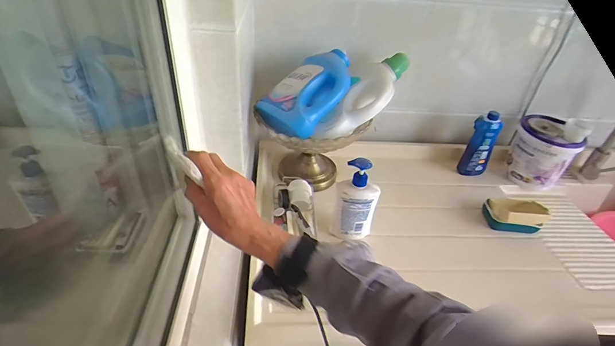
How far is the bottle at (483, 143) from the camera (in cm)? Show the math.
Edge pixels: (494, 110), (468, 175)
Real size ≈ 20.8 cm
Size in pixels = sqrt((494 - 468)^2 + (175 - 110)^2) = 70 px
Focal length ≈ 360 px
Distance from the camera = focal length * real size / size in pixels = 360 * 20.8 / 70 = 107.0 cm
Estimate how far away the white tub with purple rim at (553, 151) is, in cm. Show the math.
Edge pixels: (555, 117), (536, 189)
Real size ≈ 22.2 cm
Size in pixels = sqrt((555 - 536)^2 + (189 - 117)^2) = 74 px
Distance from the camera = focal length * real size / size in pixels = 360 * 22.2 / 74 = 108.0 cm
